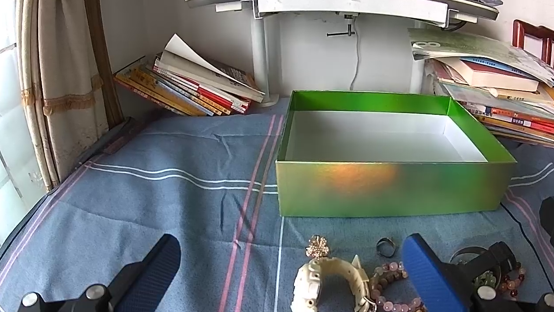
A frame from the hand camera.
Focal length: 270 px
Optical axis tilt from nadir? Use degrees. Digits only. 58
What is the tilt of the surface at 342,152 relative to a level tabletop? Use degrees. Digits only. 2
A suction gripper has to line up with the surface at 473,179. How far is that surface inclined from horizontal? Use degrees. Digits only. 89
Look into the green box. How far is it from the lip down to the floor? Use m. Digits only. 0.071
